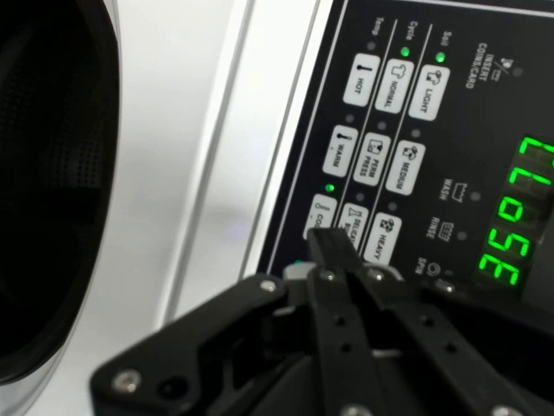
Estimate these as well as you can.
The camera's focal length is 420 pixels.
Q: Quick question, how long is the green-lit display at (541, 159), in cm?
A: 6.1
